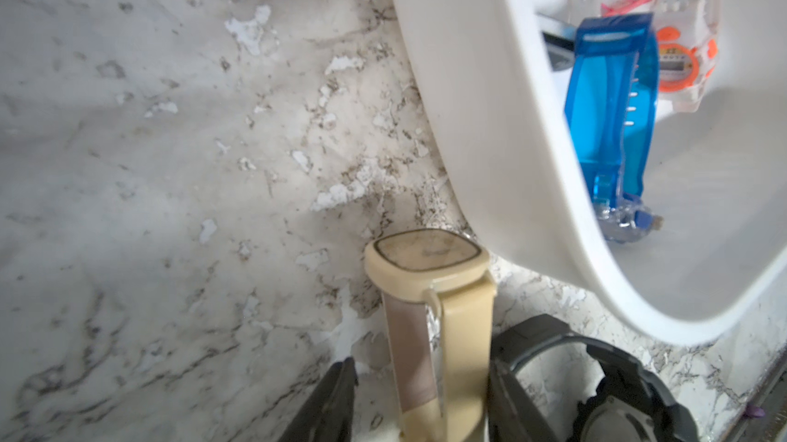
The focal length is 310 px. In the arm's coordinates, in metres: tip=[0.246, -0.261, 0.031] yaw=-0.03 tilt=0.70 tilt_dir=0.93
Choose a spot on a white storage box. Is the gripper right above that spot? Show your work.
White storage box: at (751, 171)
Going straight down, the gripper lands at: (417, 376)
Offset right in the picture ≈ 0.163 m
Offset up in the picture ≈ 0.067 m
Picture right, in the arm's axes = (cos(yaw), sin(yaw)) = (cos(-0.03), sin(-0.03)) = (1.000, -0.030)
Picture up, in the arm's axes = (-sin(yaw), cos(yaw)) = (0.030, 1.000)
Move = offset right × picture right + offset up × picture up = 0.163 × (1.000, -0.030) + 0.067 × (0.030, 1.000) = (0.165, 0.062) m
Target = tip + move = (0.246, -0.261) + (0.165, 0.062) = (0.411, -0.199) m
Distance to move = √(0.165² + 0.062²) = 0.176 m
Lined up (within 0.02 m)? 0.176 ≥ 0.02, so no
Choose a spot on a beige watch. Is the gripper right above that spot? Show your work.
Beige watch: at (427, 267)
Going straight down, the gripper lands at: (417, 376)
Offset right in the picture ≈ -0.006 m (as if seen from straight overhead; perspective puts the point's pixel right of the landing spot)
Offset up in the picture ≈ 0.033 m
Picture right, in the arm's axes = (cos(yaw), sin(yaw)) = (cos(-0.03), sin(-0.03)) = (1.000, -0.030)
Picture up, in the arm's axes = (-sin(yaw), cos(yaw)) = (0.030, 1.000)
Move = offset right × picture right + offset up × picture up = -0.006 × (1.000, -0.030) + 0.033 × (0.030, 1.000) = (-0.005, 0.033) m
Target = tip + move = (0.246, -0.261) + (-0.005, 0.033) = (0.241, -0.228) m
Distance to move = √((-0.005)² + 0.033²) = 0.033 m
Lined up (within 0.02 m)? 0.033 ≥ 0.02, so no
